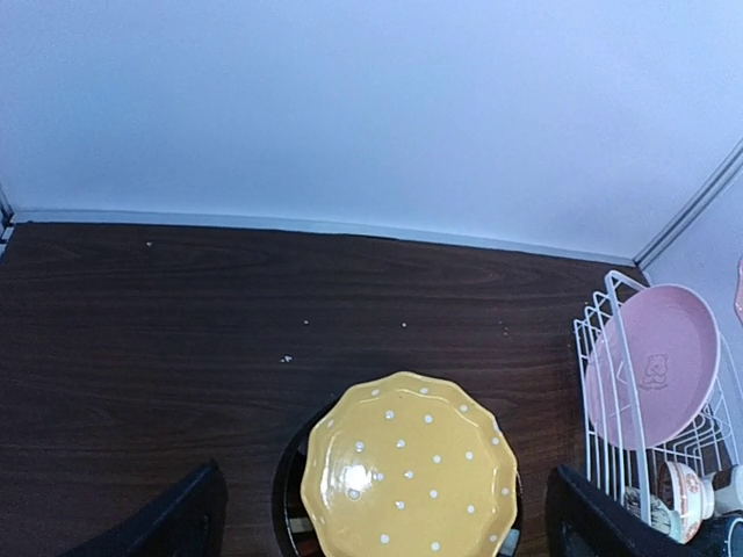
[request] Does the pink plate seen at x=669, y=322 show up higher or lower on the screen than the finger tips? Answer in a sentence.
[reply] The pink plate seen at x=669, y=322 is higher in the picture.
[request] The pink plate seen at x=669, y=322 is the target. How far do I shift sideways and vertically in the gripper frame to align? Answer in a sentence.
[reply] To line the gripper up with the pink plate seen at x=669, y=322 in its own frame, it should move 33.2 centimetres right and 10.0 centimetres down.
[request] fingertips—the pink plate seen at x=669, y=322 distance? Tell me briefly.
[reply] 43.5 centimetres away.
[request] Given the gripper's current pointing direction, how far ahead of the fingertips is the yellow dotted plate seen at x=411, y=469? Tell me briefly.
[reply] 15.6 centimetres forward.
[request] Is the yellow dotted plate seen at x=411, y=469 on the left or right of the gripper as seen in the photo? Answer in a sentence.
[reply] Pretty sure it's right.
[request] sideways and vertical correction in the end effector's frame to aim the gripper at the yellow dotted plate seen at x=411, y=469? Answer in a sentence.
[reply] The gripper should go 2.3 centimetres right and 18.0 centimetres down.
